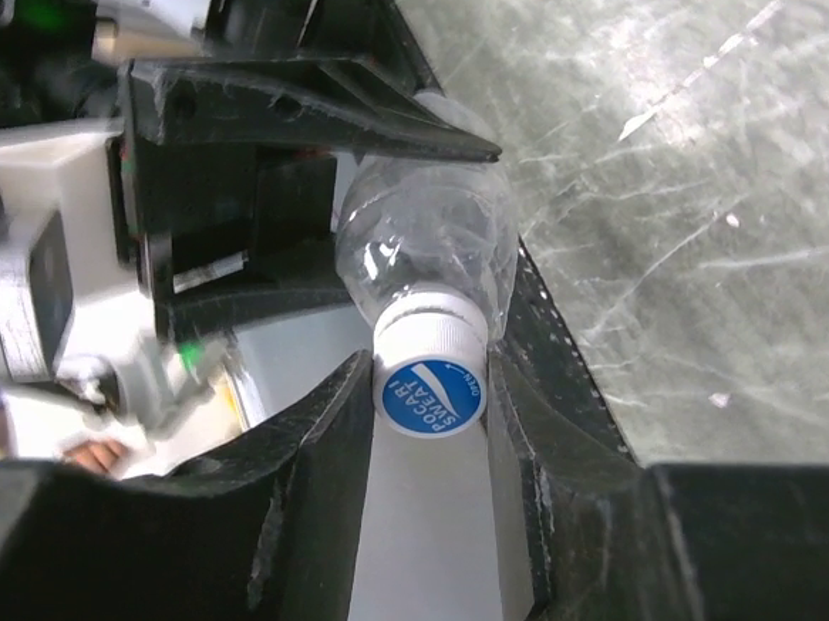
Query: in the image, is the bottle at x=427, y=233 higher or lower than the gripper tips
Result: higher
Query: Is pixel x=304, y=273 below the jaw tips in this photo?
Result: no
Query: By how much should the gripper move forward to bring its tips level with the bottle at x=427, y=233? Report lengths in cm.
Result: 4 centimetres
